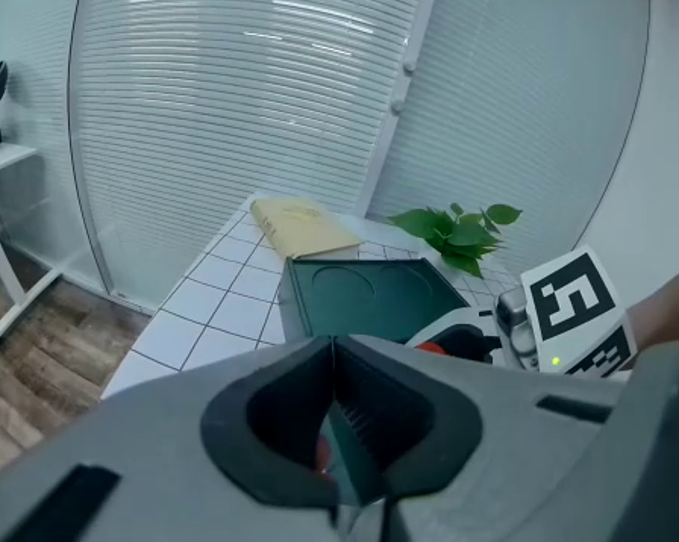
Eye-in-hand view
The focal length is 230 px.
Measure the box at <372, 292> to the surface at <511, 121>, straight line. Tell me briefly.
Somewhere around 708 millimeters.

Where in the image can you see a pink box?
No pink box in view, so I can't say.

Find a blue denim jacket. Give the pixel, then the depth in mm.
I can't spot any blue denim jacket.

